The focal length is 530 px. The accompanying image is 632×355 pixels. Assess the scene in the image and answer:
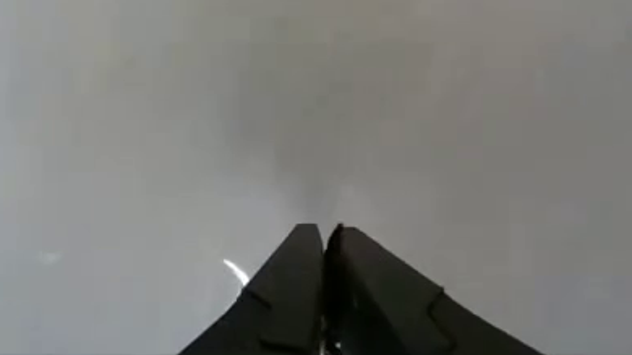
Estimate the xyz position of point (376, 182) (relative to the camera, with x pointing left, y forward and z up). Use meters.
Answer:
(-0.014, 0.129, -0.001)

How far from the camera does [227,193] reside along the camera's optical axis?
0.124 m

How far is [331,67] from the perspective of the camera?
0.117m

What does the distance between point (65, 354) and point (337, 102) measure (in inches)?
3.71

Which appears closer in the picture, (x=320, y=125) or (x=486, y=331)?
(x=486, y=331)

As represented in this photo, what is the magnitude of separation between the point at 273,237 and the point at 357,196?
0.023 metres

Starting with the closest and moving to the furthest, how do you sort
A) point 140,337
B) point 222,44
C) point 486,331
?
point 486,331 < point 222,44 < point 140,337

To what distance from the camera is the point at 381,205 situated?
13.2cm

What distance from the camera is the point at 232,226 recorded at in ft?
0.418

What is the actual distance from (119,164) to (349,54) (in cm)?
5.8

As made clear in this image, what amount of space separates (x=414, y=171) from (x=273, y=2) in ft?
0.171

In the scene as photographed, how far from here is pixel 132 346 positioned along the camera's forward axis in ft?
0.442

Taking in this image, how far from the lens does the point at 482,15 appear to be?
0.390 ft

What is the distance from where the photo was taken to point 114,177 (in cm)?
11.8

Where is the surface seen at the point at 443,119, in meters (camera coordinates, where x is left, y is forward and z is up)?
(-0.030, 0.126, 0.014)

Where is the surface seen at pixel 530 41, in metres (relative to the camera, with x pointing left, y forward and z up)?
(-0.049, 0.123, 0.031)

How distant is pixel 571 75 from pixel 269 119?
0.072 meters

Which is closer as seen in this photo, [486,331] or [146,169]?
[486,331]

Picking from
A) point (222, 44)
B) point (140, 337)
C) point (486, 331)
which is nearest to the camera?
point (486, 331)

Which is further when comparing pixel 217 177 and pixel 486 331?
pixel 217 177

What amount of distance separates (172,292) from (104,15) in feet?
0.224

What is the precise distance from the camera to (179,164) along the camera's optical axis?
119mm

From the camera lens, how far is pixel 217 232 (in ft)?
0.417
